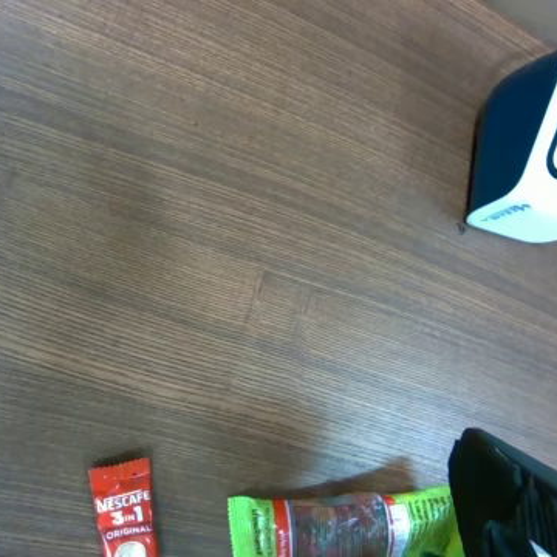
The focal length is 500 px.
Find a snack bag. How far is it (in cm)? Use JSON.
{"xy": [121, 481], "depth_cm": 28.5}
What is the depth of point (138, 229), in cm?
30.9
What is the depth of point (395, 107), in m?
0.378
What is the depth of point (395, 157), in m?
0.374
